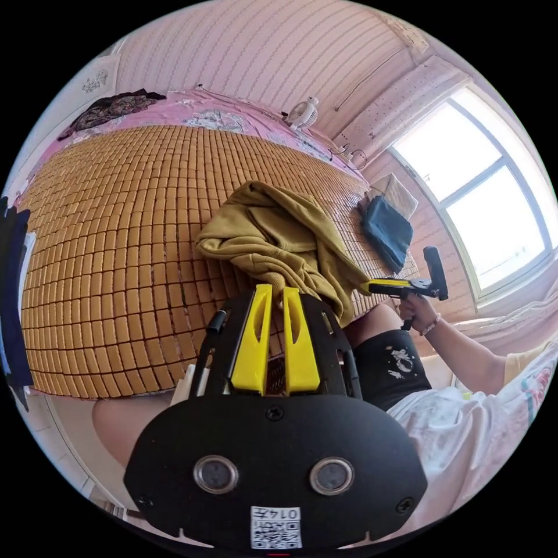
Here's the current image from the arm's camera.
Input: Give an estimate of the distance between the point at column 154, row 196 and the point at column 168, row 203. I need it in inches. Round it.
Output: 2 in.
Input: Which of the point at column 168, row 203 and the point at column 301, row 374 is at the greater distance from the camera?
Output: The point at column 168, row 203.
Input: distance from camera to the point at column 228, row 267 (inches)? Round it.
Output: 12 in.
Input: Checking: how far is the point at column 188, row 327 from my camera right now (inches)? Round it.
Output: 9 in.
Input: In terms of depth, which comes first from the camera: the point at column 391, row 182 or the point at column 154, row 196?
Output: The point at column 154, row 196.
